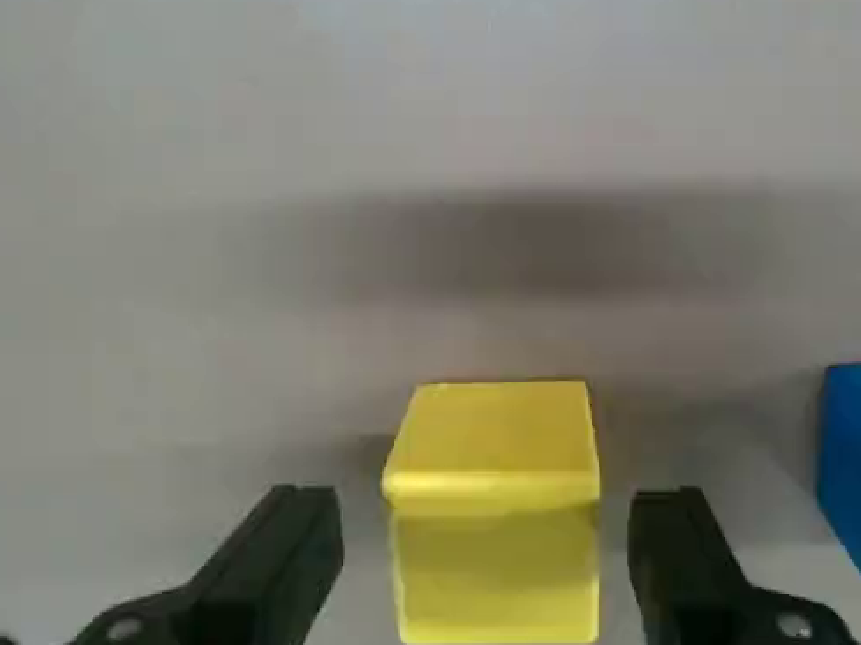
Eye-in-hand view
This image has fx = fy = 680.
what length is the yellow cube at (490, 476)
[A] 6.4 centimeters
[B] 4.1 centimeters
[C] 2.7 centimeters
A
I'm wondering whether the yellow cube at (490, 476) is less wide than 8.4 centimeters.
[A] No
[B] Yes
B
